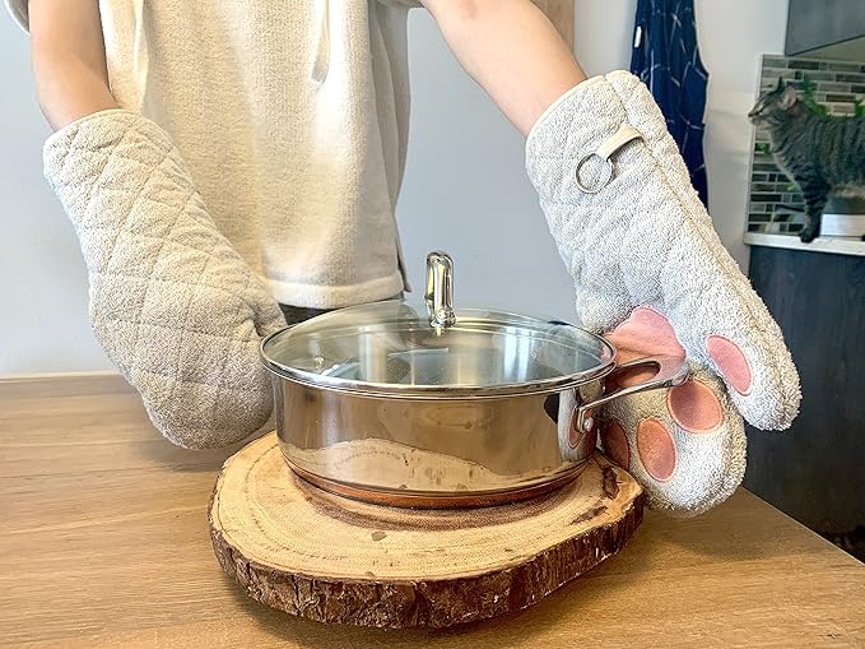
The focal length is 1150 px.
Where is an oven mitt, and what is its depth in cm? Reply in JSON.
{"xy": [660, 293], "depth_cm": 84.2}
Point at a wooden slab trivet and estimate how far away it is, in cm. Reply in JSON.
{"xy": [408, 545], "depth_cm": 75.8}
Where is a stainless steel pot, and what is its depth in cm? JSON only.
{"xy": [445, 398], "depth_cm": 74.6}
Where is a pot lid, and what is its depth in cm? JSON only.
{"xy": [435, 347], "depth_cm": 86.4}
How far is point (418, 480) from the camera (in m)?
0.779
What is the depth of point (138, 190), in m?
0.902
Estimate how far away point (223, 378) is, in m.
0.900
